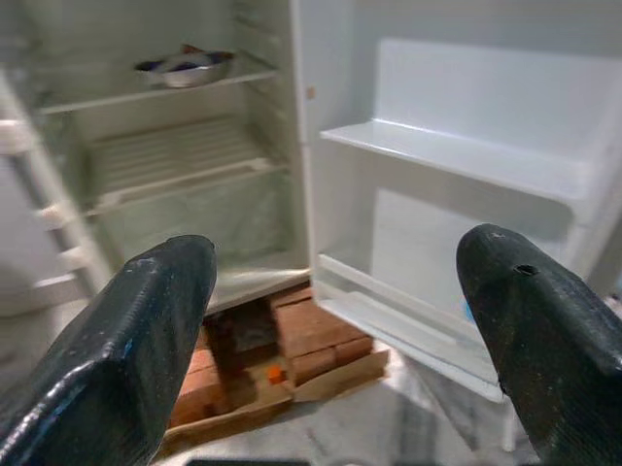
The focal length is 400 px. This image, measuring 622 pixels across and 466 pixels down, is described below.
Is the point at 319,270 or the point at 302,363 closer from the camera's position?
the point at 319,270

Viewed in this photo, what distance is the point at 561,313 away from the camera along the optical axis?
0.211 ft

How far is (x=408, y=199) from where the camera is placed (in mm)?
598

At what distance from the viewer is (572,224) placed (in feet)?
1.328

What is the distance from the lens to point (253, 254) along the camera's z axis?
923 mm

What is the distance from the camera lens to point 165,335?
0.230 feet

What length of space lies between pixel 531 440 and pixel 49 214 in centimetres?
67.1

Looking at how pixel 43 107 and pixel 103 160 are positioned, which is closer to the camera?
pixel 43 107

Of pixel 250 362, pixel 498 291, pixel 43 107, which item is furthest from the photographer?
pixel 250 362

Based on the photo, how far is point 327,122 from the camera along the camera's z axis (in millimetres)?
548

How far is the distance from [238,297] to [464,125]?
22.66 inches

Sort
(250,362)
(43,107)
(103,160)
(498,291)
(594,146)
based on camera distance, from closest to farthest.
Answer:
(498,291) → (594,146) → (43,107) → (103,160) → (250,362)

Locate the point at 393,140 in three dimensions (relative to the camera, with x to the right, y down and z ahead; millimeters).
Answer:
(102, -123, 507)

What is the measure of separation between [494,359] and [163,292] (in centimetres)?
7.0

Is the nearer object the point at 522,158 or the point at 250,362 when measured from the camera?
the point at 522,158

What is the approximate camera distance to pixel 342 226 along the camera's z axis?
690 millimetres

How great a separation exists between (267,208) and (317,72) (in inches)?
15.94

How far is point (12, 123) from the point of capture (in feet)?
1.707

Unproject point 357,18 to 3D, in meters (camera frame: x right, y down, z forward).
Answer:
(0.054, -0.279, 0.498)

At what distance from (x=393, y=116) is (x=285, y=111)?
0.900ft

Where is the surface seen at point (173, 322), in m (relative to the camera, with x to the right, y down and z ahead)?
(-0.027, 0.017, 0.074)

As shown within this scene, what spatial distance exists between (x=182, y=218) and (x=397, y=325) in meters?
0.478

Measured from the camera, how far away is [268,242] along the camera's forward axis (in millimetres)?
922
